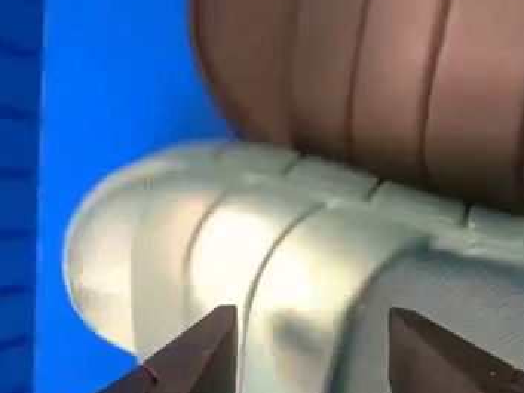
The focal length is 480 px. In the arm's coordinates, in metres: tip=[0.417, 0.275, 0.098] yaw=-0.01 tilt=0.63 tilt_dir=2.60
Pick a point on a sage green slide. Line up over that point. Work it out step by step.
Sage green slide: pixel (254, 227)
Spot straight below the gripper: (321, 331)
Offset right in the image ~ -0.019 m
Offset up in the image ~ 0.024 m
Image right, in the arm's axes = (cos(yaw), sin(yaw)) = (cos(-0.01), sin(-0.01)) = (1.000, -0.010)
Image up, in the arm's axes = (-sin(yaw), cos(yaw)) = (0.010, 1.000)
Move = offset right * image right + offset up * image up = -0.019 * (1.000, -0.010) + 0.024 * (0.010, 1.000) = (-0.019, 0.024) m
Target = tip + move = (0.417, 0.275) + (-0.019, 0.024) = (0.398, 0.299) m
Distance to move = sqrt((-0.019)**2 + 0.024**2) = 0.031 m
Lined up before moving (within 0.02 m)? 0.031 >= 0.02, so no
